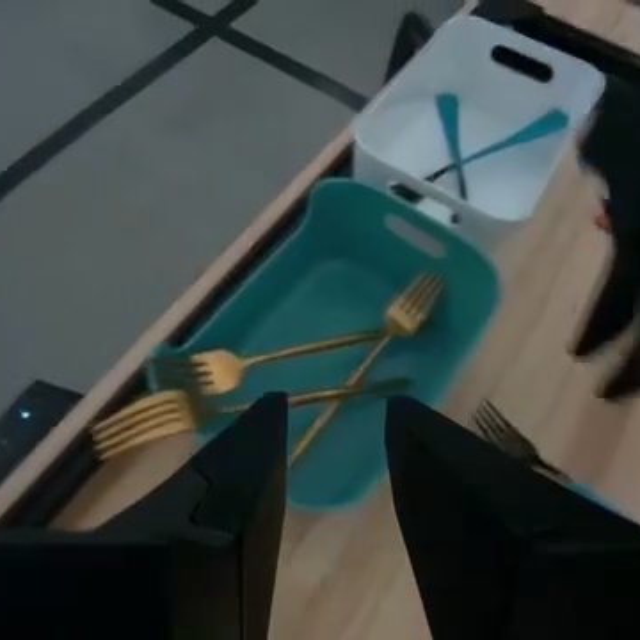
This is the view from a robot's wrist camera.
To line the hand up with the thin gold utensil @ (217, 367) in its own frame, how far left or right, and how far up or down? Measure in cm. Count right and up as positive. -5.7, -8.5
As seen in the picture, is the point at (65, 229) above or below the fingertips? above
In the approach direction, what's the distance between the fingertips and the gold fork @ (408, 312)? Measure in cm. 28.5
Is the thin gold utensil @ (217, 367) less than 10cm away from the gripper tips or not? nope
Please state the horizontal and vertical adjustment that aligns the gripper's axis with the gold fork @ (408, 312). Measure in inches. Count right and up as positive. 2.7, -2.9
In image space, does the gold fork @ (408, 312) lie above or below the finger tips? above
